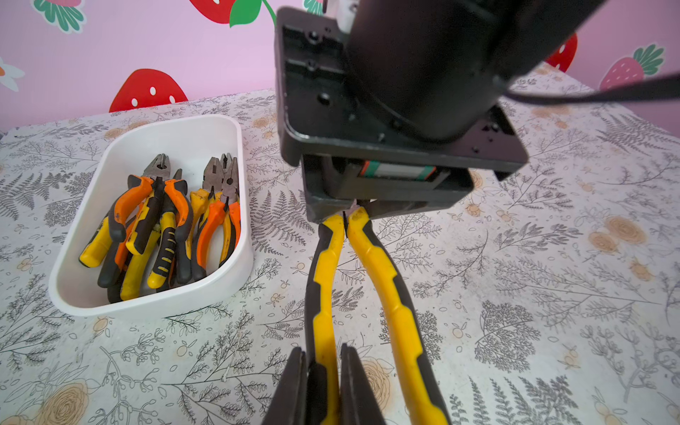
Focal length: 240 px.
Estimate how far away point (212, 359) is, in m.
0.219
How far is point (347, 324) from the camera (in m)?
0.231
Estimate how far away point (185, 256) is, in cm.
24.0
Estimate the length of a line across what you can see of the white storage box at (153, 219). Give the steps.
Real span ~ 17.0 cm
Opposite edges: (71, 227), (248, 210)
Span in pixels = sqrt((248 - 71)**2 + (227 - 210)**2) = 178 px
